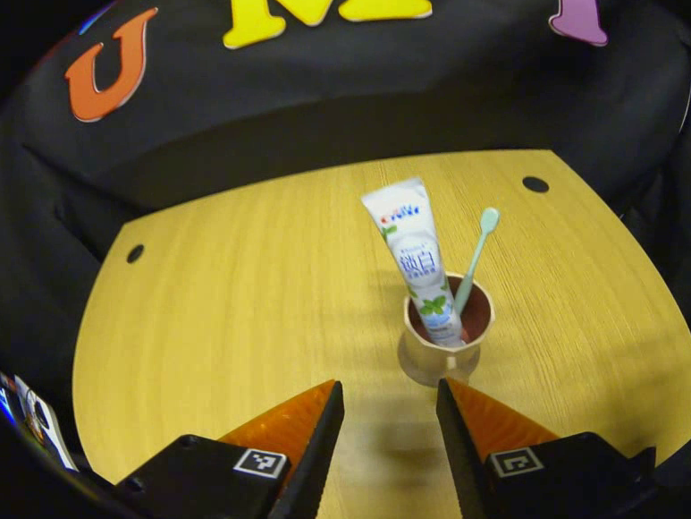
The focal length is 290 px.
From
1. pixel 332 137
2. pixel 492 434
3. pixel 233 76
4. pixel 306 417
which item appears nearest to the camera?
pixel 492 434

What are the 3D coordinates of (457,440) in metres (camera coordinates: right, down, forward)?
(0.038, 0.076, 0.079)

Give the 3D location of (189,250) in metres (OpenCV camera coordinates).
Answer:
(-0.245, -0.017, 0.397)

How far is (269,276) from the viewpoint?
1.100 feet

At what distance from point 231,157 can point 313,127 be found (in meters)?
0.132

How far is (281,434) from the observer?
0.084 meters

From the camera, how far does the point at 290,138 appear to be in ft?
1.186

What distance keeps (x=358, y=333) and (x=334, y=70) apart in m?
0.338

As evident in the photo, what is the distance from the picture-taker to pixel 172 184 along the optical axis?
407 millimetres

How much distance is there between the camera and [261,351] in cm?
28.1

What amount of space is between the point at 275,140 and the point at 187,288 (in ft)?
0.848

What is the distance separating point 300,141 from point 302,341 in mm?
294

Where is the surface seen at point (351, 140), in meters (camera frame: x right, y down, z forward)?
(0.003, -0.190, 0.371)

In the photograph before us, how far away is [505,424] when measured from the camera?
0.078 metres

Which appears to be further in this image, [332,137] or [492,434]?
[332,137]

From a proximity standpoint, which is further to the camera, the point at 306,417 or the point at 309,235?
the point at 309,235

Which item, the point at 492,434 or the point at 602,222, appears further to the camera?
the point at 602,222

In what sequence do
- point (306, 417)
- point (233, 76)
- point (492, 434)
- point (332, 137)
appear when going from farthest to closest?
1. point (332, 137)
2. point (233, 76)
3. point (306, 417)
4. point (492, 434)

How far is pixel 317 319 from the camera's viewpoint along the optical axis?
0.292m

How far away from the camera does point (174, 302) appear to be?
13.69 inches

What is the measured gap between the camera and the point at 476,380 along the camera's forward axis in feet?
0.714

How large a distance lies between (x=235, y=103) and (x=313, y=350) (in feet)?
1.138
